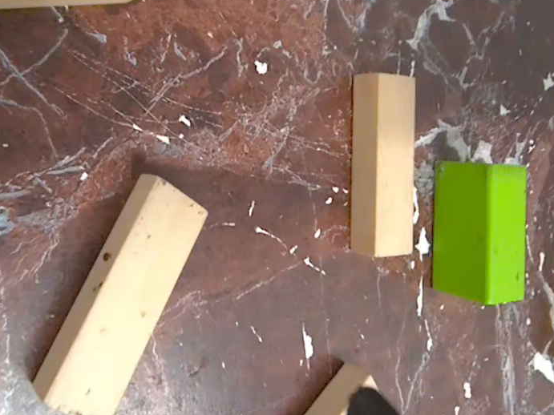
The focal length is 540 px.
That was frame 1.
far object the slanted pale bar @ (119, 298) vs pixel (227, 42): Pixel (227, 42)
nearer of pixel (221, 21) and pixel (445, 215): Pixel (221, 21)
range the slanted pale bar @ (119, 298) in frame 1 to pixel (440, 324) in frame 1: 7.4 in
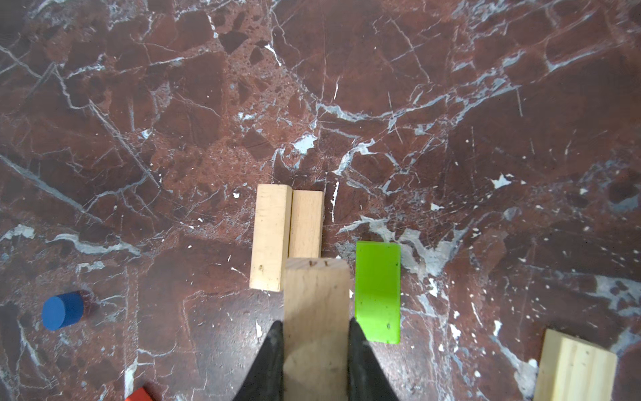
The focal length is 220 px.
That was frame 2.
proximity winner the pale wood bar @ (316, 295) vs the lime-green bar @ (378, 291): The pale wood bar
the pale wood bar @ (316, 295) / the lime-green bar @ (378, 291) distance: 3.3 in
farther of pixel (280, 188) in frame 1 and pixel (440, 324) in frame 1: Pixel (440, 324) in frame 1
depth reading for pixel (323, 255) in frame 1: 10.0 in
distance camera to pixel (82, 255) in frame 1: 7.2 in
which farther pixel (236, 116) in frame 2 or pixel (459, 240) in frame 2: Pixel (236, 116) in frame 2
